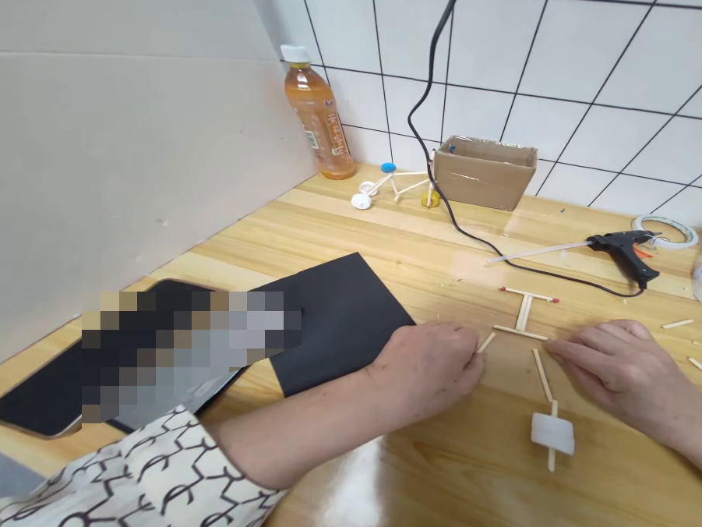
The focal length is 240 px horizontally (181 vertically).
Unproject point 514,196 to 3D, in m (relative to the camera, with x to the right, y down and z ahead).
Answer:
(0.245, -0.140, 0.318)

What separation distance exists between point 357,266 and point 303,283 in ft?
0.225

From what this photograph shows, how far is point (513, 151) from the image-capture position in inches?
12.73

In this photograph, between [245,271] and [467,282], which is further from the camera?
[245,271]

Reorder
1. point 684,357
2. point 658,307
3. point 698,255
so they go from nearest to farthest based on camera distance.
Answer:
point 684,357, point 658,307, point 698,255

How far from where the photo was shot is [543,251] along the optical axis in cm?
28.2

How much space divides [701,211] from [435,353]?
54.2 centimetres

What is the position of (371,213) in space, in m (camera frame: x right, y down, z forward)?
(0.034, -0.107, 0.406)

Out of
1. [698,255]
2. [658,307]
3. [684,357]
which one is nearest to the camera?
[684,357]

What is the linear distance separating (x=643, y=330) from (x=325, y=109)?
1.701 feet

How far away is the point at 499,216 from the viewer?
347 millimetres

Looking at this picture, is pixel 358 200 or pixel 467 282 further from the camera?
pixel 358 200

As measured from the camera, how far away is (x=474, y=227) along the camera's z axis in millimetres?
341

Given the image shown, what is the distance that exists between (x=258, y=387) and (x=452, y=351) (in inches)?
7.44

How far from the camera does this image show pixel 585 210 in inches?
12.56

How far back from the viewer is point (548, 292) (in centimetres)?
24.2

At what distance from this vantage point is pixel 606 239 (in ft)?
0.811

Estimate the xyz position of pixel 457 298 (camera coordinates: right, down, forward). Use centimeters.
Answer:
(12.4, 5.6, 27.0)

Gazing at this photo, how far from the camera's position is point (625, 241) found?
0.237 m

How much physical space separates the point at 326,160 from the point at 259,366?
40.4 cm

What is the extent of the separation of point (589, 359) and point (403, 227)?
0.303 metres

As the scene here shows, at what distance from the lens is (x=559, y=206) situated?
0.338 meters
